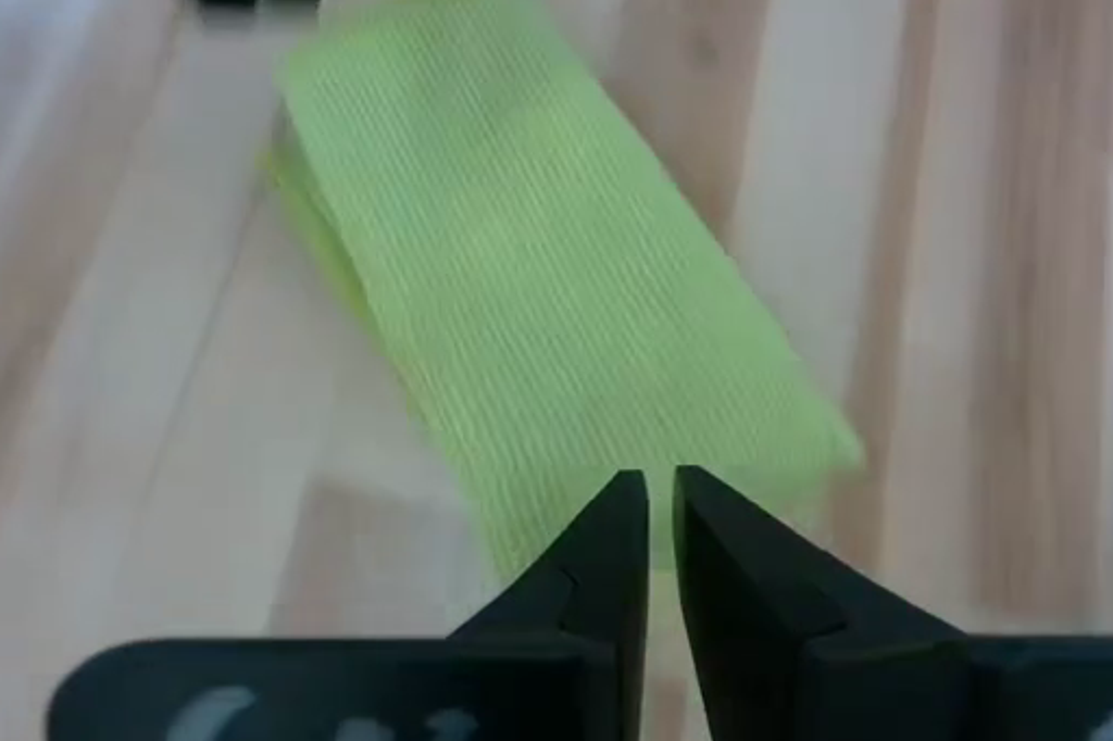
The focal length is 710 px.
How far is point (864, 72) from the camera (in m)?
0.186
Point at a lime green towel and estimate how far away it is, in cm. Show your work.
Position in the image: (509, 240)
Edges: (395, 367), (684, 198)
Size in pixels = sqrt((684 - 395)**2 + (367 - 198)**2) = 335 px
True size ~ 8.2 cm
Distance from the camera = focal length * true size / size in pixels = 710 * 8.2 / 335 = 17.4 cm
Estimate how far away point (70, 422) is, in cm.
18.6
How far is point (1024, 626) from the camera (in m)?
0.146
